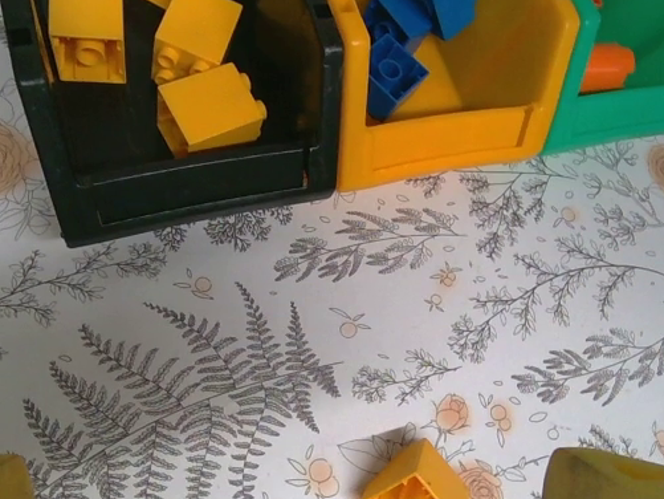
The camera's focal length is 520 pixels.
Comparing the black bin at (115, 179) with the green bin at (648, 13), which one lies farther from the fingertips of the gripper?
green bin

For the yellow-orange bin at (487, 125) to end up at the green bin at (648, 13), does it shift right or left?
right

To get to the green bin at (648, 13), what vertical direction in the photo does the yellow-orange bin at (487, 125) need to move in?
up

Say the robot moves its gripper 400 millimeters forward in the direction it's pointing. Would the fingertips end up past where they'd be level with the yellow-orange bin at (487, 125)? Yes or no?
Yes.

